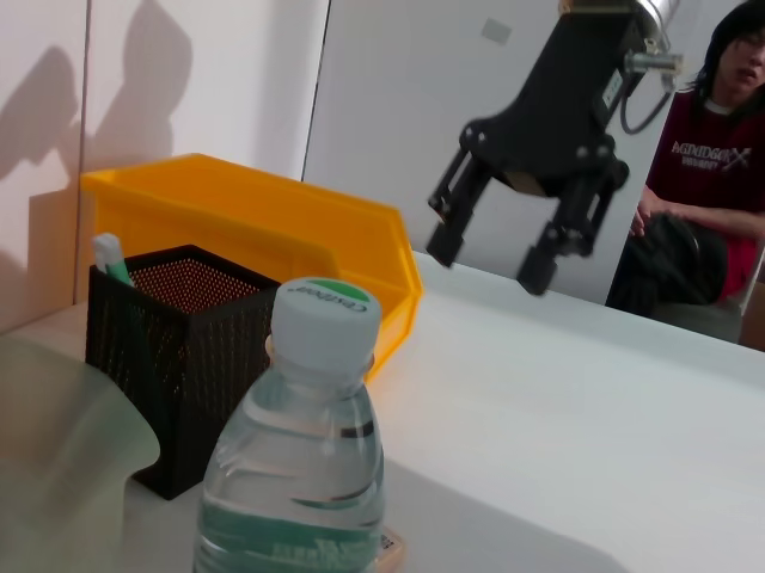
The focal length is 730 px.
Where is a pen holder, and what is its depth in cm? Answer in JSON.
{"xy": [179, 339], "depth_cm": 34.9}
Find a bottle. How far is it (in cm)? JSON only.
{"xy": [293, 500], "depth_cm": 21.1}
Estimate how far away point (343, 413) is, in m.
0.214
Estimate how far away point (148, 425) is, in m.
0.347
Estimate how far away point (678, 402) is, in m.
0.621
